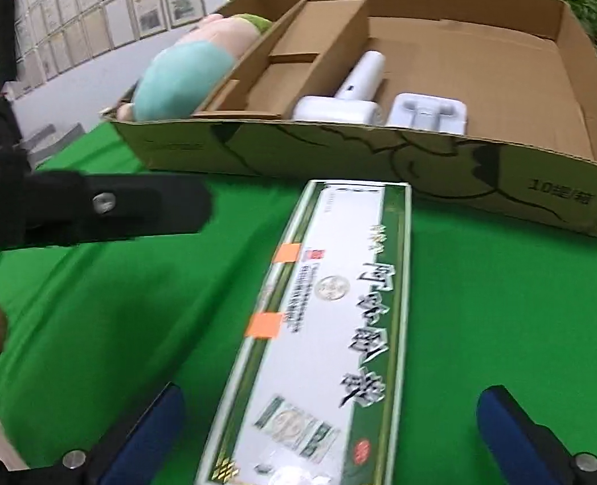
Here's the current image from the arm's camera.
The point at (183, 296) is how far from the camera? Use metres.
approximately 0.203 m

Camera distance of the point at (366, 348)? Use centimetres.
approximately 11.6 cm

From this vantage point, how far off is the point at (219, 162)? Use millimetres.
approximately 286 mm

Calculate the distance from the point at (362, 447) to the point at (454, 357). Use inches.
approximately 3.1 in

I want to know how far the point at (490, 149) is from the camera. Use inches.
approximately 6.8 in

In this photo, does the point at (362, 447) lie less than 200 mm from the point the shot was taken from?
yes

